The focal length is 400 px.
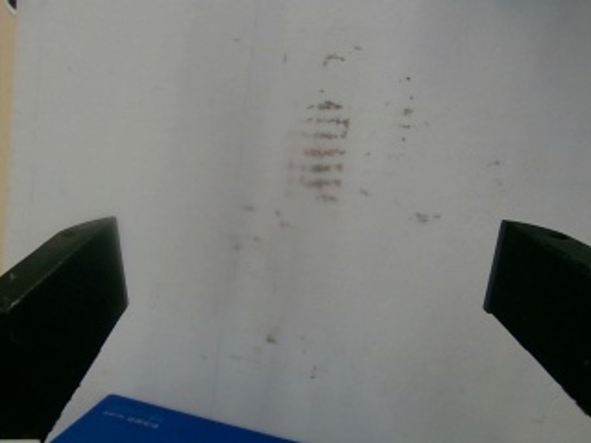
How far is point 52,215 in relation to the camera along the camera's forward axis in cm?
32.3

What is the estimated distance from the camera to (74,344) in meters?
0.073

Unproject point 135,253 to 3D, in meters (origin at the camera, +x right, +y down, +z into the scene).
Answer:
(-0.130, 0.026, 0.317)

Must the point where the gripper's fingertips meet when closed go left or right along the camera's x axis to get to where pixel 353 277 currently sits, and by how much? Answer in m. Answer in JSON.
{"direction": "right", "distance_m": 0.041}

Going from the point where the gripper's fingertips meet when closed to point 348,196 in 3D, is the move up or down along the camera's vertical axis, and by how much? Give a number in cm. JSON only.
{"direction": "up", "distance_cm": 2.6}

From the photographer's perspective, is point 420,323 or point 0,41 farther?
point 0,41

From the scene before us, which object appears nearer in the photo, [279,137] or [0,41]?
[279,137]

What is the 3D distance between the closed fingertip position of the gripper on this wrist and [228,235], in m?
0.200

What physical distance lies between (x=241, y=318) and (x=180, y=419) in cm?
9.8

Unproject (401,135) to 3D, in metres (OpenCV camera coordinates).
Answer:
(0.074, -0.060, 0.287)

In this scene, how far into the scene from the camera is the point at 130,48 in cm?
30.4

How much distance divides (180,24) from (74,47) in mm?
91

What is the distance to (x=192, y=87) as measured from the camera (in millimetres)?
301

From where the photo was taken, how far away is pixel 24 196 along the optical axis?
32.5 centimetres

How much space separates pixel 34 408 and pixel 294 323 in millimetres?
253

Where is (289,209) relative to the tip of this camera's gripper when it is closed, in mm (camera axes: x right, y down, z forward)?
(-6, -16, 186)

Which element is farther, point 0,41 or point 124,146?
point 0,41

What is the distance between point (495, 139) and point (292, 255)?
161mm

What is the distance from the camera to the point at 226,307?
1.022 ft

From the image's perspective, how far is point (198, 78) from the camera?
0.983 ft

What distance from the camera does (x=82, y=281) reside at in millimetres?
75

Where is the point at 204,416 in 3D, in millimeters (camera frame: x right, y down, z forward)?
(-75, 159, 321)

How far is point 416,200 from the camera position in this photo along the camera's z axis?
289 mm

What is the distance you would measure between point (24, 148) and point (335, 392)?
32.2cm

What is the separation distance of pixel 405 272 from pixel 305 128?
0.126 meters
